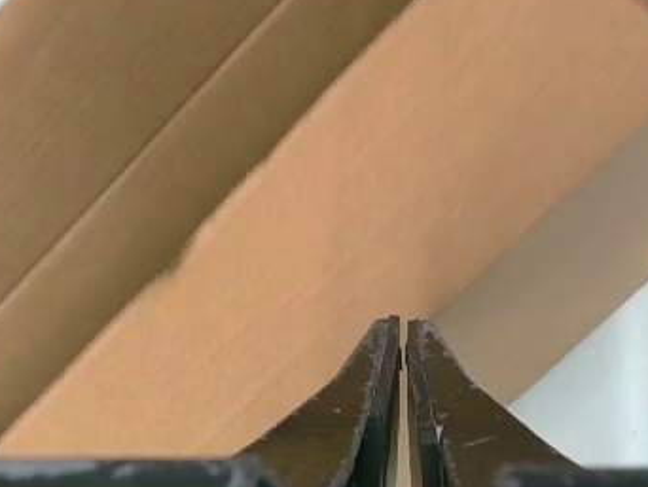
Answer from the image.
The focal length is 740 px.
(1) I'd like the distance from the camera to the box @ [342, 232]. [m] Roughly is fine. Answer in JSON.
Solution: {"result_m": 0.18}
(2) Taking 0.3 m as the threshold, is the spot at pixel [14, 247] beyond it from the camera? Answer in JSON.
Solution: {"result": false}
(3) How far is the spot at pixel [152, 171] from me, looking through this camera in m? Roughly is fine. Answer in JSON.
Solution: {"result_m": 0.23}
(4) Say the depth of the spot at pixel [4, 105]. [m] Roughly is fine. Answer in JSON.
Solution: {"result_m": 0.20}
